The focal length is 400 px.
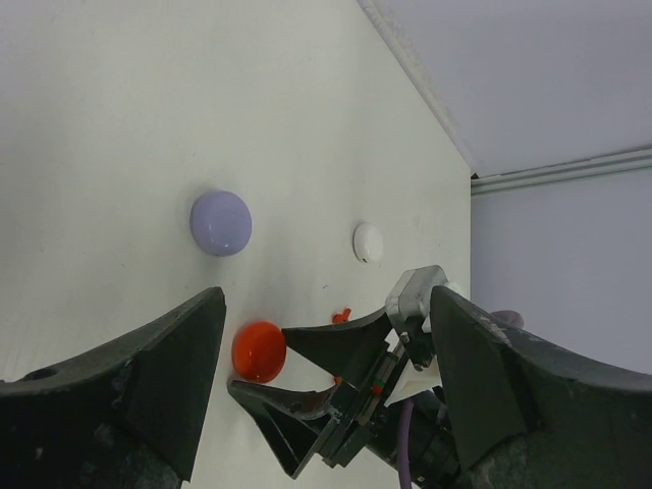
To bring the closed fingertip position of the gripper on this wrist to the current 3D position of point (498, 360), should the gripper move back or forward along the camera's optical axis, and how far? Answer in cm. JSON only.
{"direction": "back", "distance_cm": 6.2}

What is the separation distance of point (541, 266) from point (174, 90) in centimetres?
78.3

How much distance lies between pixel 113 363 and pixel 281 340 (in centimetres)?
25.4

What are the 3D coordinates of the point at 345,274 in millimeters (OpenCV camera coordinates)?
(15, 35, 451)

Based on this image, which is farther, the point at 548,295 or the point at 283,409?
the point at 548,295

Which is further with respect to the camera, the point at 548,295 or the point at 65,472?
the point at 548,295

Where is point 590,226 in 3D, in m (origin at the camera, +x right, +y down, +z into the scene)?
(0.519, -0.034, 0.791)

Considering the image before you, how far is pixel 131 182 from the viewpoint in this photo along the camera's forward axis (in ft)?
0.835

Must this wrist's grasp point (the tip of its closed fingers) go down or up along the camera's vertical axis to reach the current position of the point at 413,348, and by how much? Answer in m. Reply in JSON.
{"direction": "down", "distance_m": 0.037}

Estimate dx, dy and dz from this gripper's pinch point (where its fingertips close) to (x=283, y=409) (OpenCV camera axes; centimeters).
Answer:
(-2.9, 8.6, 10.2)

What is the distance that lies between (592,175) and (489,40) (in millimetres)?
425

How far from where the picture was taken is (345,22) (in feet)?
1.641

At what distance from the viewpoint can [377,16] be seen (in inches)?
21.79

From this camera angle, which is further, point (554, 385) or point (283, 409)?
point (283, 409)

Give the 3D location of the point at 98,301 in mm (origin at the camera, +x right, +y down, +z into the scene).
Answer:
(-138, 34, 231)

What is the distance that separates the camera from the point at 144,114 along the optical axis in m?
0.266

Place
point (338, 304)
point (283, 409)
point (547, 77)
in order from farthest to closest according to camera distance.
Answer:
point (547, 77) → point (338, 304) → point (283, 409)

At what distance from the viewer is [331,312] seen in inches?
16.61

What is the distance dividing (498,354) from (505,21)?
23.32 inches

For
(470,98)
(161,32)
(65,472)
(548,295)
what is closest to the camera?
(65,472)

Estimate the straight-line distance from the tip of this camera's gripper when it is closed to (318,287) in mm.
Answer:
259

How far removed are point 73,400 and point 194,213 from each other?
0.236m

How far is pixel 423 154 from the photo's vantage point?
0.677 m

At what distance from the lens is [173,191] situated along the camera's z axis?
0.280 meters

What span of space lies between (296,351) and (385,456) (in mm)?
115

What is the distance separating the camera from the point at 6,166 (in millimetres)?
201

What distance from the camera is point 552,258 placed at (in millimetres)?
813
